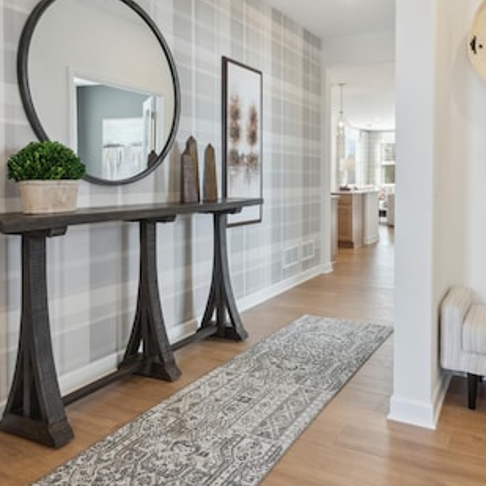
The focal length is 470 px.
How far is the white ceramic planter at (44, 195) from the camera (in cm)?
196.3
